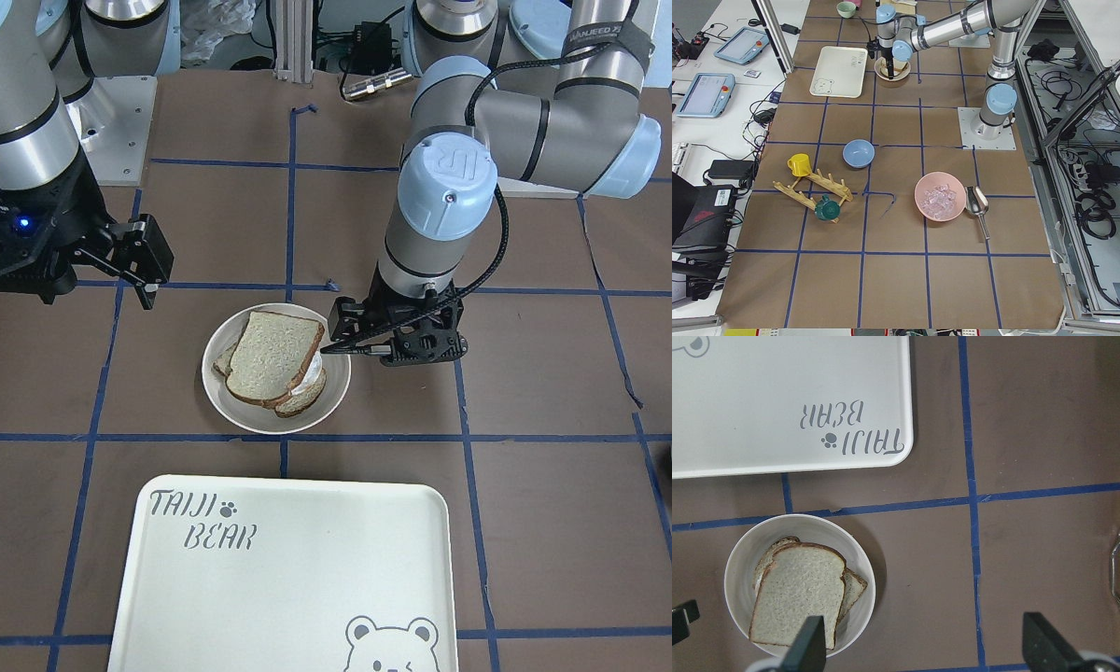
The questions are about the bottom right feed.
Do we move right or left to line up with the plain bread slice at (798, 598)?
left
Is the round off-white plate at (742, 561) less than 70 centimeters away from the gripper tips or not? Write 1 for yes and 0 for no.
1
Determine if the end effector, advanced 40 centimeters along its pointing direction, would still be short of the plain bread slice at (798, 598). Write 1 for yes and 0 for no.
0
